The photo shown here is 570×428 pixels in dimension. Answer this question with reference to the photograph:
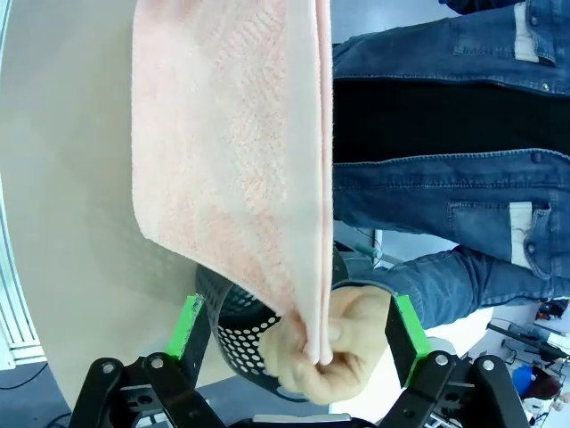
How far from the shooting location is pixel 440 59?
1.297ft

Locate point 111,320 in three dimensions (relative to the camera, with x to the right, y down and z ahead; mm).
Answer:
(-320, 184, 514)

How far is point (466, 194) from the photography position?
414 millimetres

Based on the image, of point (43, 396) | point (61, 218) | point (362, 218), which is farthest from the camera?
point (43, 396)

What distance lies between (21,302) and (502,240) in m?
0.917

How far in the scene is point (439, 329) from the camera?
1157 millimetres

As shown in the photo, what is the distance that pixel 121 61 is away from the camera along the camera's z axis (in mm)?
449

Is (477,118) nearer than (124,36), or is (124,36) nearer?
(477,118)

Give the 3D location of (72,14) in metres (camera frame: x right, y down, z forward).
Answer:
(-0.365, -0.351, 0.380)

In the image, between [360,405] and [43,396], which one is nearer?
[360,405]

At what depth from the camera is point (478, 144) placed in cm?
38.0

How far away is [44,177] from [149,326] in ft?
1.091

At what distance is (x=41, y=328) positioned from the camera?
1.444ft

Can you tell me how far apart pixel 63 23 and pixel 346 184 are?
59.4 centimetres

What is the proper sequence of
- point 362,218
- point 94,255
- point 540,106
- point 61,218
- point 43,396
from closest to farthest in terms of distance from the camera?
1. point 540,106
2. point 61,218
3. point 94,255
4. point 362,218
5. point 43,396

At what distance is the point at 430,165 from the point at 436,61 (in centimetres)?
16.0

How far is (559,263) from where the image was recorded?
32.9cm

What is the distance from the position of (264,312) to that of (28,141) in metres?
0.571

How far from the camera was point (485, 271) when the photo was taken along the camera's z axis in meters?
0.411

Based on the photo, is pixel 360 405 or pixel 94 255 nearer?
pixel 94 255

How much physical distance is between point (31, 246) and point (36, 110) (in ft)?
0.743

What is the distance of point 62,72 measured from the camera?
0.400 meters

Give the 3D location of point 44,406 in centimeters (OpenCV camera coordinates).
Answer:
(-137.8, 105.8, 122.6)
